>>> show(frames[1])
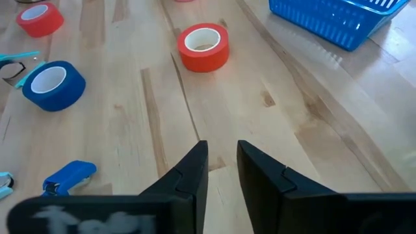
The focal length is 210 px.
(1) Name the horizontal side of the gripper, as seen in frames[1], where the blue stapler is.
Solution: left
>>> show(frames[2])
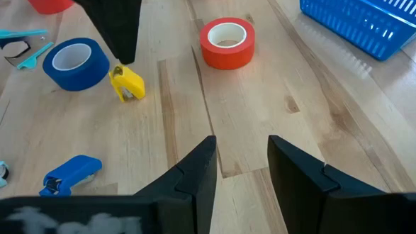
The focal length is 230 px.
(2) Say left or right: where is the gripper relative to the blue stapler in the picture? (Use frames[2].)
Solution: right
